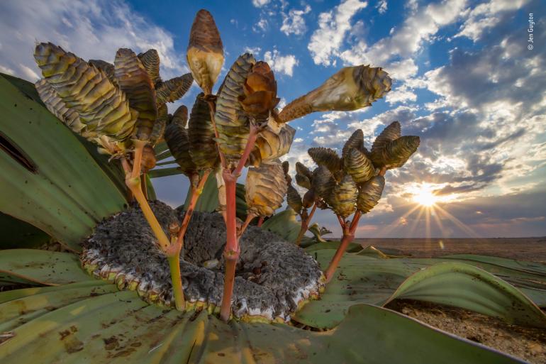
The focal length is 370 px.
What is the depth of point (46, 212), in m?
0.395
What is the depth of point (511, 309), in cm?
34.8
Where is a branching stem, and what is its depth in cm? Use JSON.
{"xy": [232, 225], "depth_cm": 25.5}
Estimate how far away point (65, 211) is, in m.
0.409
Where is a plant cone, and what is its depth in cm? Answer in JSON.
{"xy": [341, 92], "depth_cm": 19.9}
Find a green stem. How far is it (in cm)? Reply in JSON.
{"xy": [176, 282], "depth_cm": 28.0}
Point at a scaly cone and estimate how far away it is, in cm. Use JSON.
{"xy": [232, 111], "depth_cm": 22.2}
